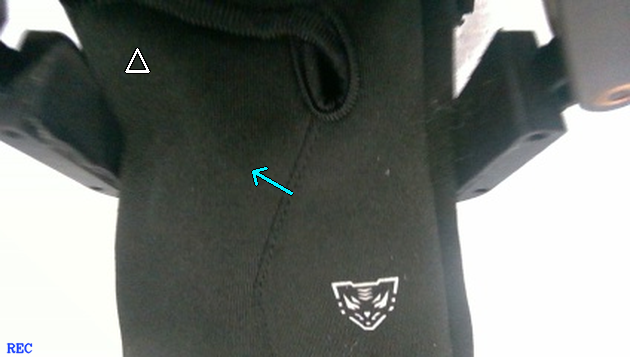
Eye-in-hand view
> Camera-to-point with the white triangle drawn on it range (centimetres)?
7.9
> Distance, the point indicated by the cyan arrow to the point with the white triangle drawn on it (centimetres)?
4.0
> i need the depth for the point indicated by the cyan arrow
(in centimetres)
7.9
